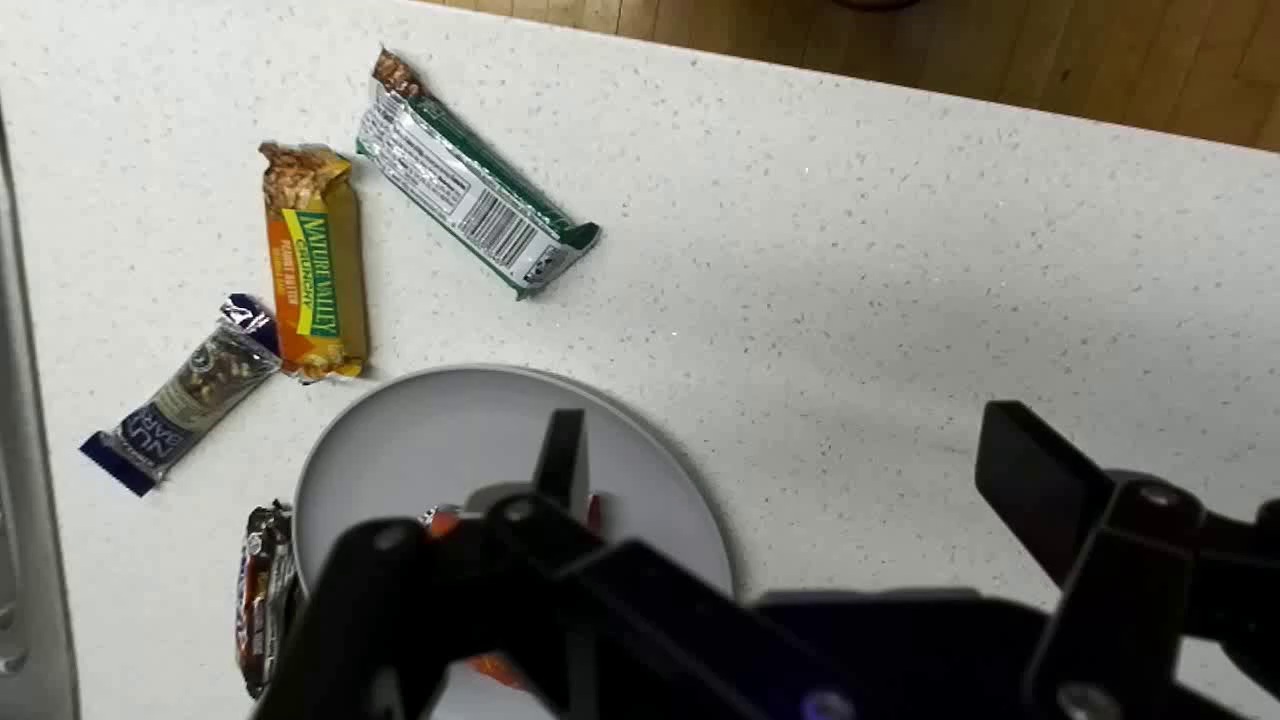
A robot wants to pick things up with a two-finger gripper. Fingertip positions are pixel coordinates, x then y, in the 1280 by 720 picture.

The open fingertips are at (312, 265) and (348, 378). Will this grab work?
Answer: No

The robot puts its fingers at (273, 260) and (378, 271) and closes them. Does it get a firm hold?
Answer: Yes

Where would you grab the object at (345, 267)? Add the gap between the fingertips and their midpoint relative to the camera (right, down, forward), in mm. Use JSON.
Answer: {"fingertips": [[255, 268], [401, 306]], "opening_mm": 86, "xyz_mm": [-172, -35, 393]}

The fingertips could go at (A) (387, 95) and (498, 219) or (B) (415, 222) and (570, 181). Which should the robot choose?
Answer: B

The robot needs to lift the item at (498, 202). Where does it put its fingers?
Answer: [[436, 230], [504, 131]]

